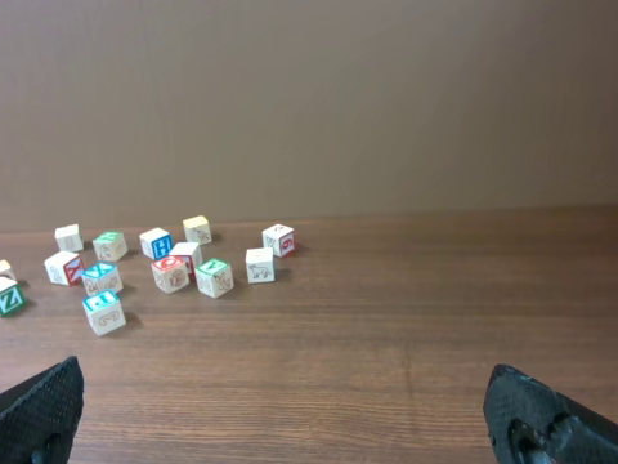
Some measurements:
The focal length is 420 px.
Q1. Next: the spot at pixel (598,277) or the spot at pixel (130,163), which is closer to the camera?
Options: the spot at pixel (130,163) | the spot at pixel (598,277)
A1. the spot at pixel (598,277)

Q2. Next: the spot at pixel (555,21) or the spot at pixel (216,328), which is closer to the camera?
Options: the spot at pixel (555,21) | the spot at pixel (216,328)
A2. the spot at pixel (216,328)

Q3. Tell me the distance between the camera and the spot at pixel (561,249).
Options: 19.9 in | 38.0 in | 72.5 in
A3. 19.9 in

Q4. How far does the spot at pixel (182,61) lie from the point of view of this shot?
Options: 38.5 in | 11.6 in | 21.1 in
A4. 21.1 in

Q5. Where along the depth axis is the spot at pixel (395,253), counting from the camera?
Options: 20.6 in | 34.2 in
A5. 20.6 in

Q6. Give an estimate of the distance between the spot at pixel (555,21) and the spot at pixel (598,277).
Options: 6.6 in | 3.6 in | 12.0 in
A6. 12.0 in

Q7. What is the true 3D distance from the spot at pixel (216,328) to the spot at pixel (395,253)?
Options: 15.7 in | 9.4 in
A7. 9.4 in

